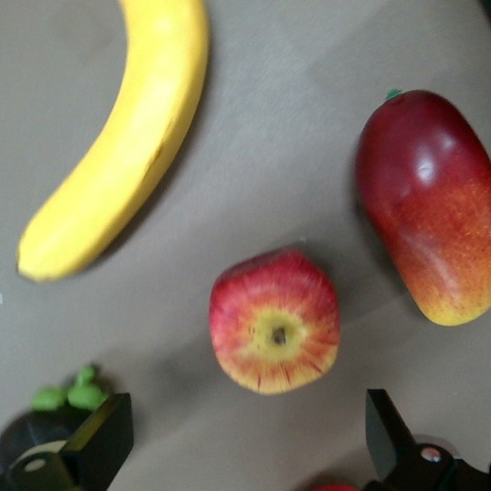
To slide the banana near x=107, y=186 away from the centre of the photo, which side of it should you push on, right or left? Right
If the banana near x=107, y=186 tows the apple near x=274, y=312 behind it, which way is the pair heading in the image, left or right? Left
In a Cartesian frame with y pointing up over the image, would subtracting the y of the banana near x=107, y=186 from the y of the apple near x=274, y=312 give a negative or positive number? Negative
